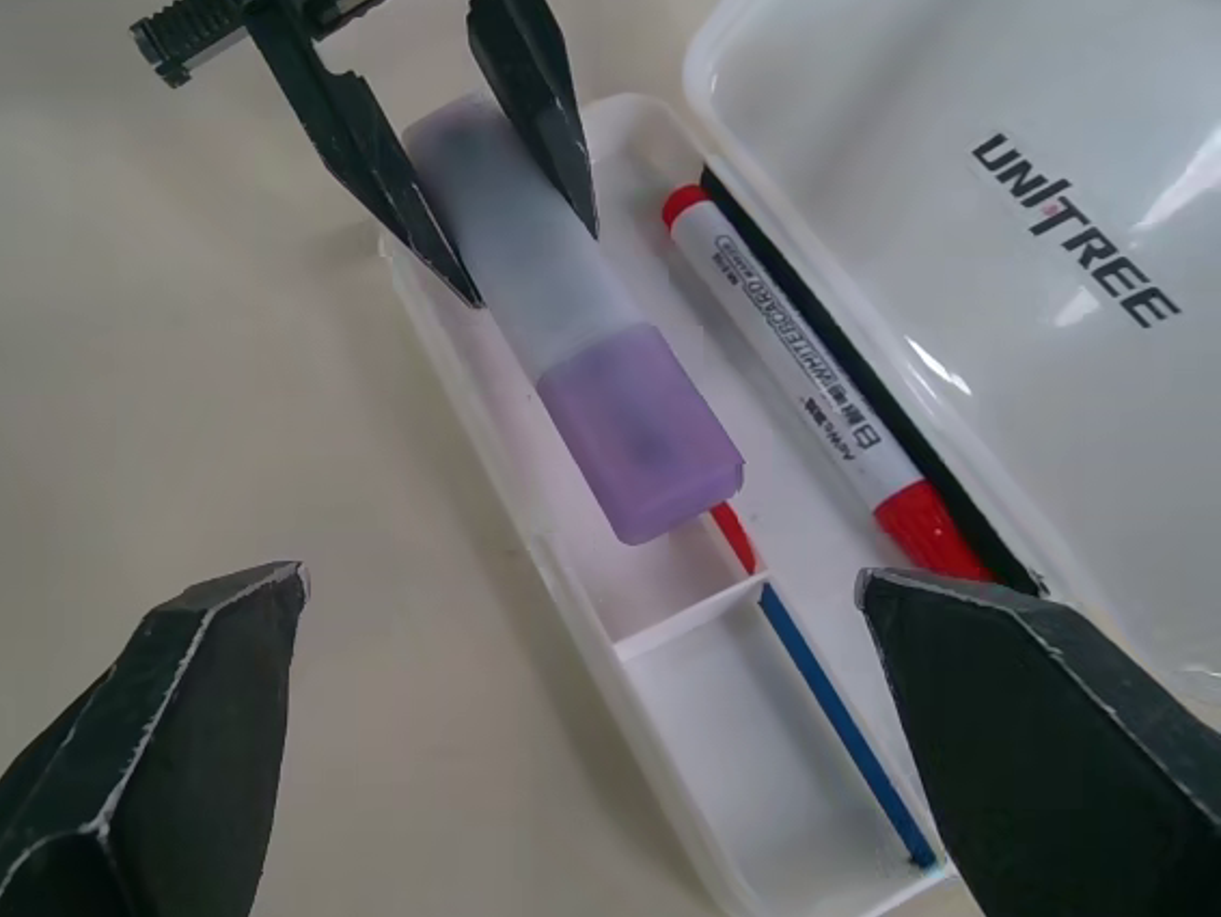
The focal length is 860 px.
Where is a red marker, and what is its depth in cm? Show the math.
Location: (902, 499)
Endpoints: (798, 412), (846, 375)
Span in the image = √((846 - 798)² + (412 - 375)²) = 61 px
True span ≈ 1.3 cm
Depth = focal length · true span / span in the image = 860 · 1.3 / 61 = 18.3 cm
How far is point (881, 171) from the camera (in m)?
0.200
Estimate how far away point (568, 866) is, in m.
0.166
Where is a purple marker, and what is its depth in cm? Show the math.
Location: (656, 460)
Endpoints: (512, 345), (621, 284)
Span in the image = √((621 - 512)² + (345 - 284)²) = 125 px
True span ≈ 2.5 cm
Depth = focal length · true span / span in the image = 860 · 2.5 / 125 = 17.2 cm
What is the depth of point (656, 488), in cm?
15.8
